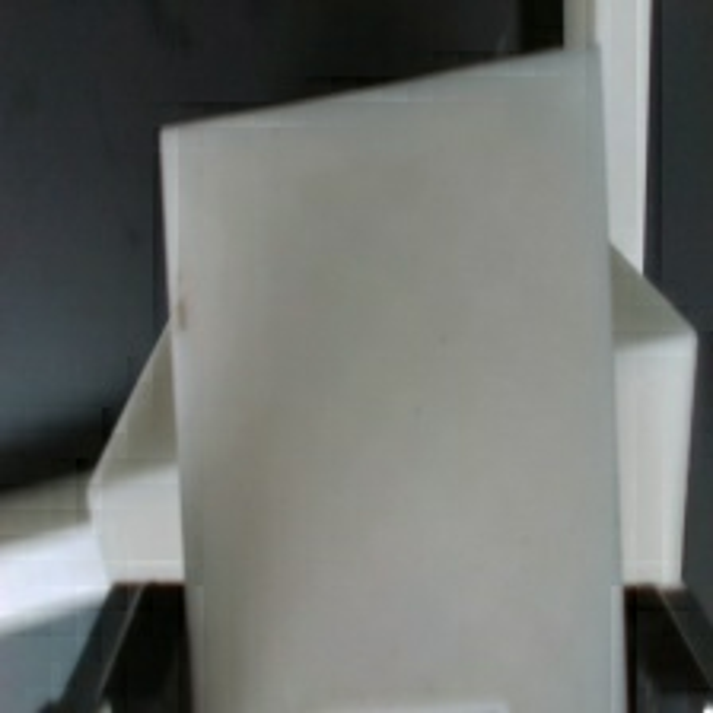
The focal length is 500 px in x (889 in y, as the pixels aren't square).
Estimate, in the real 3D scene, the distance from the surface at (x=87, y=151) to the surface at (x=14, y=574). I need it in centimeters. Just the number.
11.1
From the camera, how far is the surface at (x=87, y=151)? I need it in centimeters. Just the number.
21.4
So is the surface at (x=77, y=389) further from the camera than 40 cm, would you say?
no
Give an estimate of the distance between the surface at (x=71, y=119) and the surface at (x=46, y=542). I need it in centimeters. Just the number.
10.4
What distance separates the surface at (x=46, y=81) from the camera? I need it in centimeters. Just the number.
20.7
